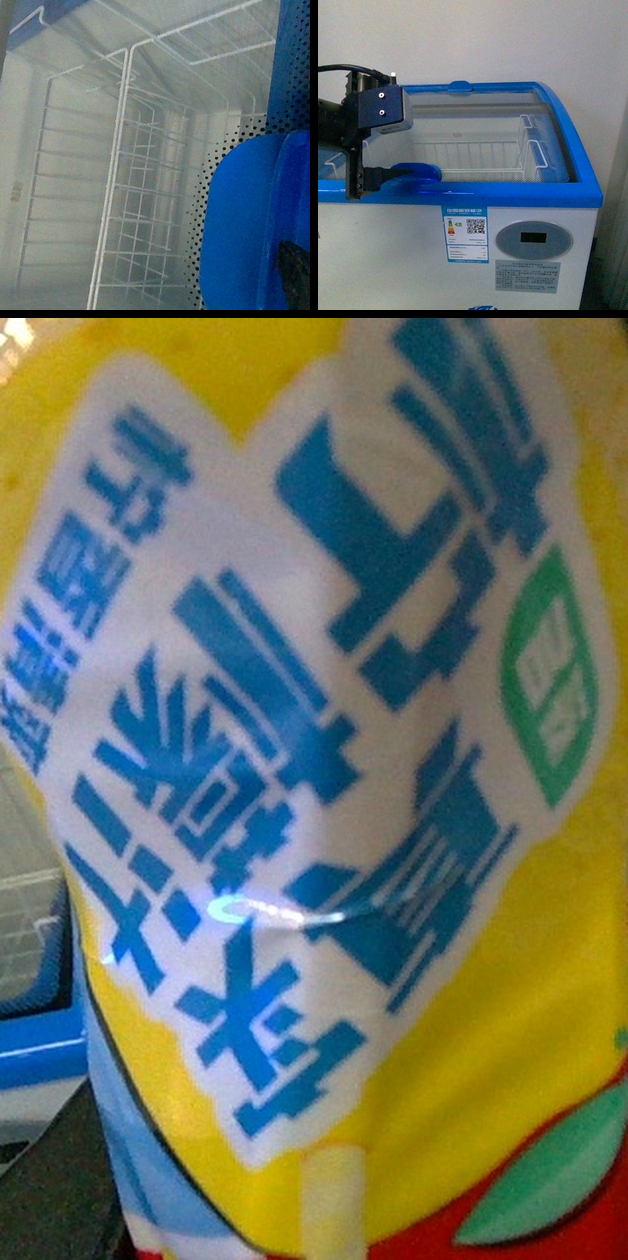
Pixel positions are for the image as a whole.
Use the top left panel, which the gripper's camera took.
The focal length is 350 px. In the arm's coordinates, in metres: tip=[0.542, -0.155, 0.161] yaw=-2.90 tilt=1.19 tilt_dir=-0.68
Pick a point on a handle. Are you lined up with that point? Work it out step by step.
Handle: at (253, 258)
Spot straight below the gripper: (219, 257)
Gap right in the picture ≈ 0.013 m
Gap up in the picture ≈ -0.001 m
Picture right, in the arm's axes = (cos(yaw), sin(yaw)) = (cos(-2.90), sin(-2.90)) = (-0.971, -0.239)
Picture up, in the arm's axes = (-sin(yaw), cos(yaw)) = (0.239, -0.971)
Move = gap right × picture right + gap up × picture up = 0.013 × (-0.971, -0.239) + (-0.001) × (0.239, -0.971) = (-0.013, -0.002) m
New position = tip + move = (0.542, -0.155) + (-0.013, -0.002) = (0.529, -0.157) m
Length of the move = √((-0.013)² + (-0.002)²) = 0.013 m
Lined up (within 0.02 m)? 0.013 < 0.02, so yes
